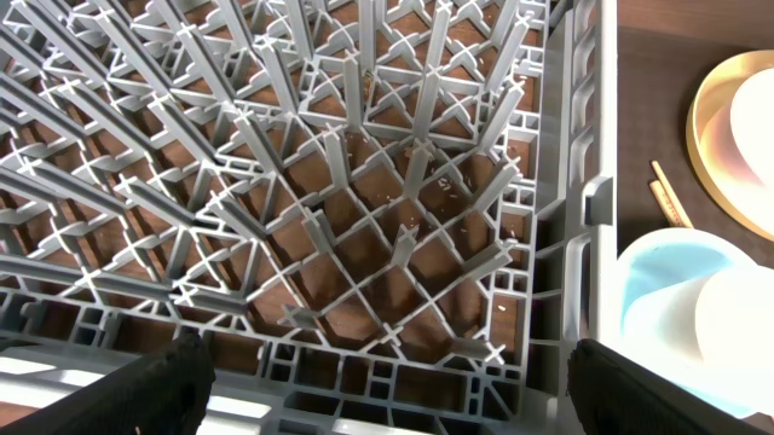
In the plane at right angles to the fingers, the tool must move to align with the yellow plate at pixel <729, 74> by 0.296 m to the right and 0.036 m up.
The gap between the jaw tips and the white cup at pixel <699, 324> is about 0.199 m.
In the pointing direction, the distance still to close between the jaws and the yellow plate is 0.290 m.
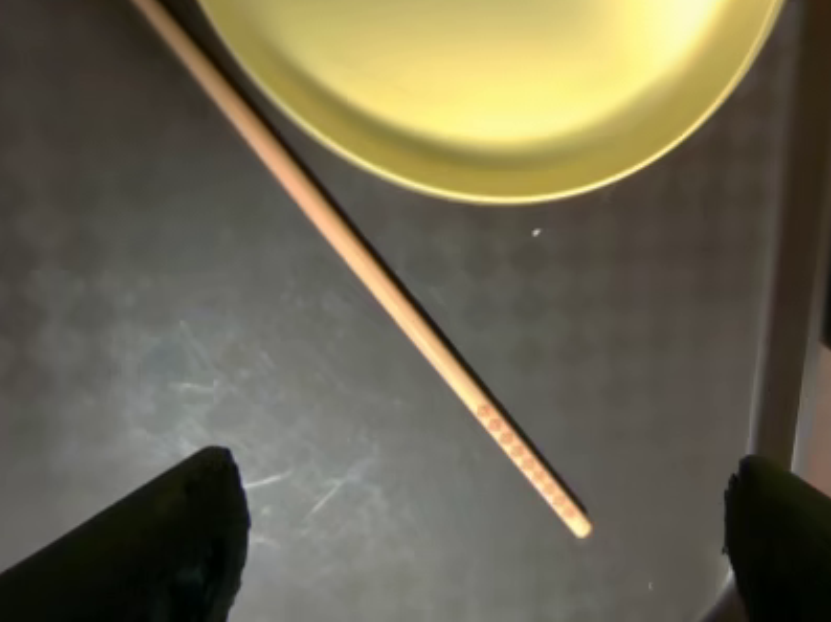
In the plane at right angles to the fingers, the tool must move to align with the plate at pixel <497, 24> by 0.004 m to the right and 0.042 m up.
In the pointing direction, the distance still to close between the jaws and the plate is 0.146 m.
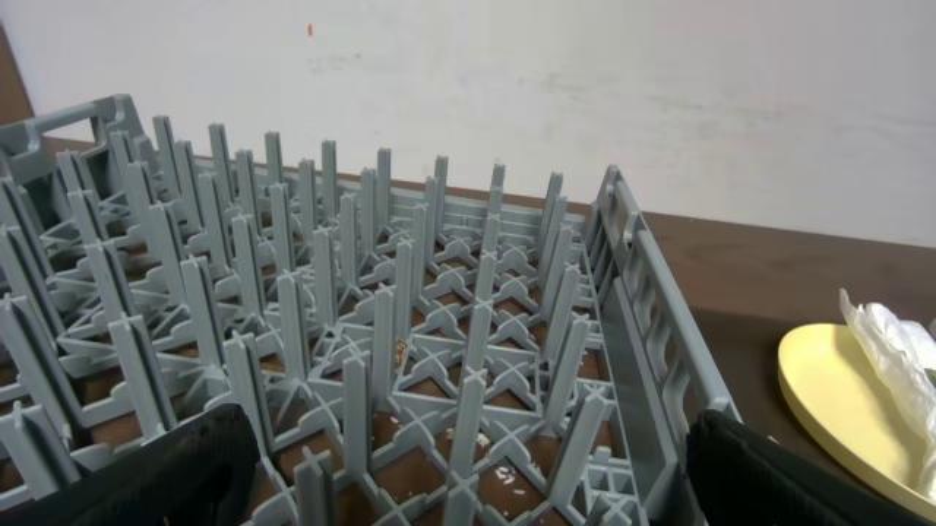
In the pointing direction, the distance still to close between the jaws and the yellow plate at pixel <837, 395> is 0.200 m.
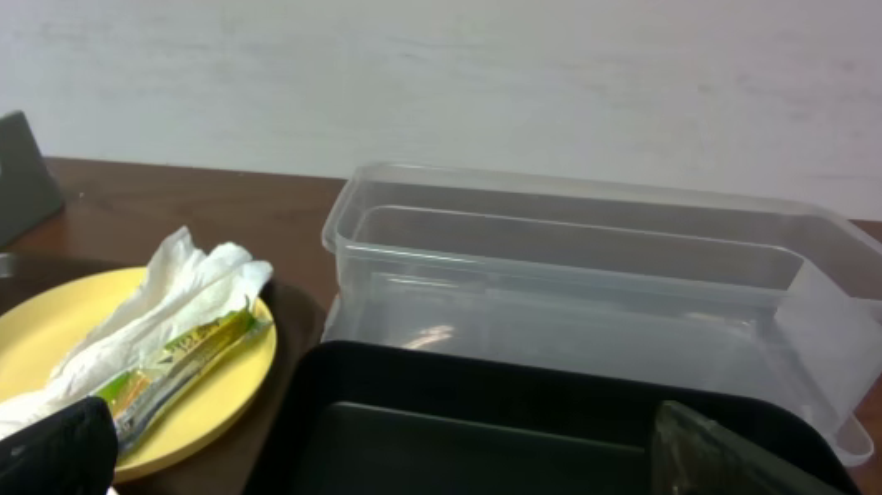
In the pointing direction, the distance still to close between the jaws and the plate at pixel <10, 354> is 0.209 m.
